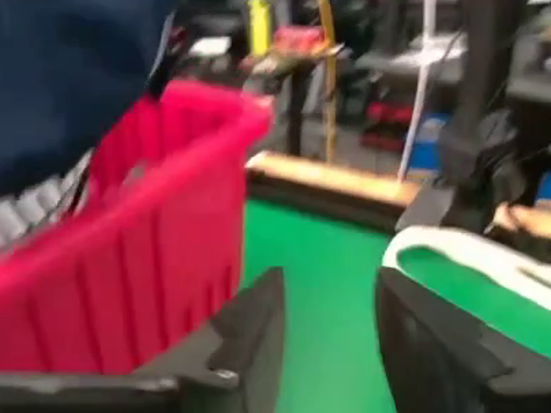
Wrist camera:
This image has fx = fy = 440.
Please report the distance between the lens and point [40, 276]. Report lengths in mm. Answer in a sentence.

It's 196 mm away.

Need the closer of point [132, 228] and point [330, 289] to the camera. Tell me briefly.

Looks like point [132, 228].

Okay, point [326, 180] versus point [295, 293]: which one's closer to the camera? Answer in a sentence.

Pretty sure it's point [295, 293].

